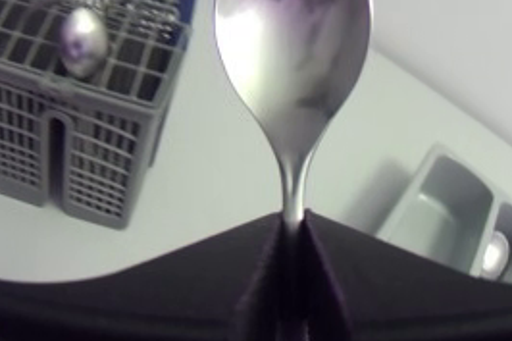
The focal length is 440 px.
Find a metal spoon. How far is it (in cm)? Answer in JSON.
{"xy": [291, 12], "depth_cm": 10.9}
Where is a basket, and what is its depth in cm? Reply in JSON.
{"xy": [43, 135], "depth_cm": 22.5}
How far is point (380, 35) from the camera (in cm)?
71.4
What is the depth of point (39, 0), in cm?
23.6
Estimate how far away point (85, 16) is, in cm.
20.4
